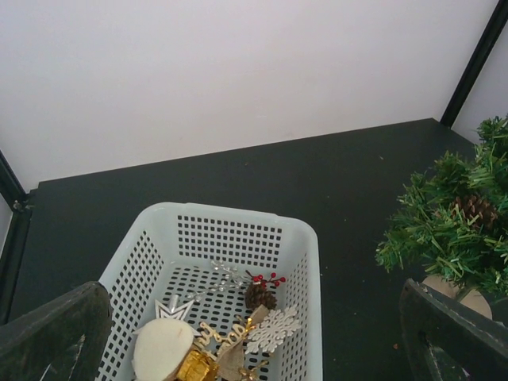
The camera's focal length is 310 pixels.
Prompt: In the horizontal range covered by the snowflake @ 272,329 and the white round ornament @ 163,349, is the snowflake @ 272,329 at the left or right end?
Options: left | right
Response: right

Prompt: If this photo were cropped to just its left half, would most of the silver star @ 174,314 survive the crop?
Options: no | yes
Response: yes

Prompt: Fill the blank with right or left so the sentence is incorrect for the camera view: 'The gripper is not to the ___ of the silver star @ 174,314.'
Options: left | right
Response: right

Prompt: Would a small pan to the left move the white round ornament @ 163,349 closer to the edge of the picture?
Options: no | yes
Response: no

